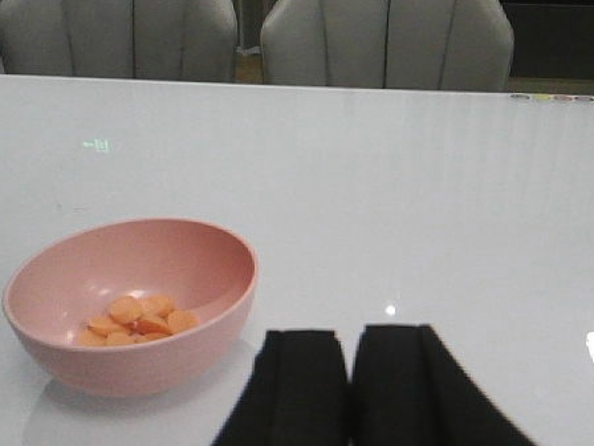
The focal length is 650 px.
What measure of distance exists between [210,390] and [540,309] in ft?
0.74

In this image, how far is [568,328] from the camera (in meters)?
0.42

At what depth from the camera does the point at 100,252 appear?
0.42 m

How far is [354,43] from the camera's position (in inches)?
50.63

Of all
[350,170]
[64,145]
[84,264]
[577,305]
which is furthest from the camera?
[64,145]

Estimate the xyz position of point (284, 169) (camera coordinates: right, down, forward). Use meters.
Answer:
(-0.013, -0.054, 0.651)

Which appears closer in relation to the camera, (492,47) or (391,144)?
(391,144)

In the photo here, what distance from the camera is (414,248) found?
50.8 centimetres

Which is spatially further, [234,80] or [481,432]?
[234,80]

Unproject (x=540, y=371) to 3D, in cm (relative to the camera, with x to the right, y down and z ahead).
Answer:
(14.3, 8.7, 38.2)

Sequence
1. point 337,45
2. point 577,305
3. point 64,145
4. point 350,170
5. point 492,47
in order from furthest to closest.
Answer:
1. point 337,45
2. point 492,47
3. point 64,145
4. point 350,170
5. point 577,305

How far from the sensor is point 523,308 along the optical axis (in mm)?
438

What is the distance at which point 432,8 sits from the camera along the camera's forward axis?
1.24 m

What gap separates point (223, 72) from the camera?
1.28 meters

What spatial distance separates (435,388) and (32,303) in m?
0.32

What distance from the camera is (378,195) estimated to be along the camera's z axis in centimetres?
59.4

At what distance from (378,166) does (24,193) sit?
33.2 cm

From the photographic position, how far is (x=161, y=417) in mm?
354

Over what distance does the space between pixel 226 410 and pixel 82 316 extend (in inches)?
4.17

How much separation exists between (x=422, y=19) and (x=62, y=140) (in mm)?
787

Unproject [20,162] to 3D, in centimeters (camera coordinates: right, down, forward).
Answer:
(-27.2, -6.0, 66.4)

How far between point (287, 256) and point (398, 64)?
888mm

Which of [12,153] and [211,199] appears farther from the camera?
[12,153]
